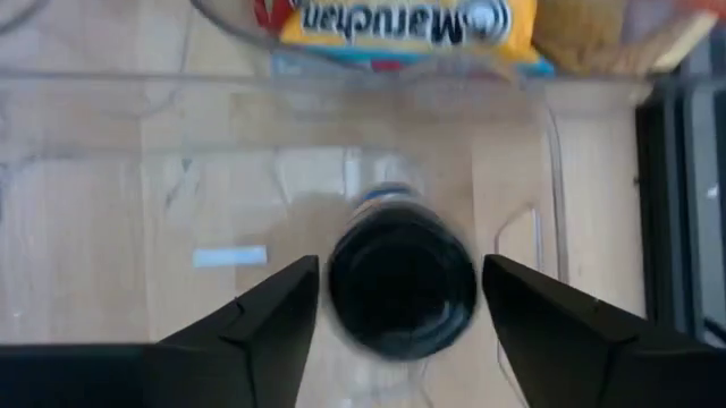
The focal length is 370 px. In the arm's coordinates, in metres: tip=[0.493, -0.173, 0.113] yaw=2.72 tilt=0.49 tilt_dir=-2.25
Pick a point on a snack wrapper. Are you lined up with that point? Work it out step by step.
Snack wrapper: at (381, 34)
Where the gripper would land: (400, 266)
Gap right in the picture ≈ 0.000 m
Gap up in the picture ≈ 0.094 m
Picture right, in the arm's axes = (cos(yaw), sin(yaw)) = (cos(2.72), sin(2.72)) = (-0.912, 0.409)
Picture up, in the arm's axes = (-sin(yaw), cos(yaw)) = (-0.409, -0.912)
Move = gap right · picture right + gap up · picture up = 0.000 · (-0.912, 0.409) + 0.094 · (-0.409, -0.912) = (-0.038, -0.086) m
Target = tip + move = (0.493, -0.173) + (-0.038, -0.086) = (0.455, -0.259) m
Length of the move = √((-0.038)² + (-0.086)²) = 0.094 m
Lined up (within 0.02 m)? 0.094 ≥ 0.02, so no
